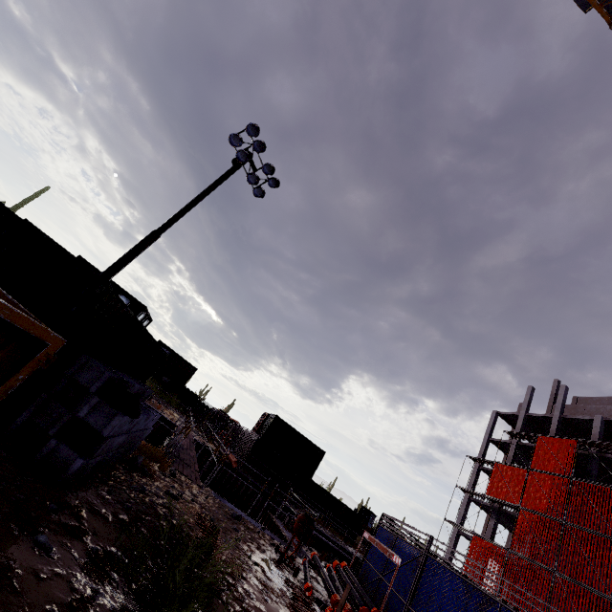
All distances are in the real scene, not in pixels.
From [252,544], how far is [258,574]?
1.77 metres

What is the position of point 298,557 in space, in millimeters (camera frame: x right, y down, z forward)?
(-248, 8671, 10570)

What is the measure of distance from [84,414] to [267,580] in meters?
5.24

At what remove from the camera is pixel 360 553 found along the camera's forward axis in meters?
26.3

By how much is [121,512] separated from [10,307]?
13.8ft

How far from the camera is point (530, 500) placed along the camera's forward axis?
30.1 meters

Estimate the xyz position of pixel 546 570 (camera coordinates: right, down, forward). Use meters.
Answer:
(20.79, 22.86, 26.45)

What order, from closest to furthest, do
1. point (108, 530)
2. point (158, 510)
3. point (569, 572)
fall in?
point (108, 530), point (158, 510), point (569, 572)

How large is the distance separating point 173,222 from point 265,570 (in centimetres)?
1122

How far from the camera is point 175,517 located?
19.5ft

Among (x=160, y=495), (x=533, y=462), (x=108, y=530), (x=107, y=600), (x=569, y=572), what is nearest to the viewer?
(x=107, y=600)

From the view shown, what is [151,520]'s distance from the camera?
5.38 metres

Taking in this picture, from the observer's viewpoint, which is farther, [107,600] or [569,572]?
[569,572]

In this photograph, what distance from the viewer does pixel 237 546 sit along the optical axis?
7.28 m

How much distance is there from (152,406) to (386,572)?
61.5 ft

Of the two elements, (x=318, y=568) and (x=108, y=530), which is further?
(x=318, y=568)

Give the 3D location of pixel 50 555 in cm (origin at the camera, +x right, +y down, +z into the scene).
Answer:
(-278, 271, 333)

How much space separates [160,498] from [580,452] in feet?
133

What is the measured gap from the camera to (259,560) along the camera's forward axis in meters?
7.41

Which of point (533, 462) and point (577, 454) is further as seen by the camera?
point (533, 462)

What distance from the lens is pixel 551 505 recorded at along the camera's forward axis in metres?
28.4

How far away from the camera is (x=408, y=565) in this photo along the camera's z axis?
7961 millimetres

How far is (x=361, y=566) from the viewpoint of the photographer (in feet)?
34.2
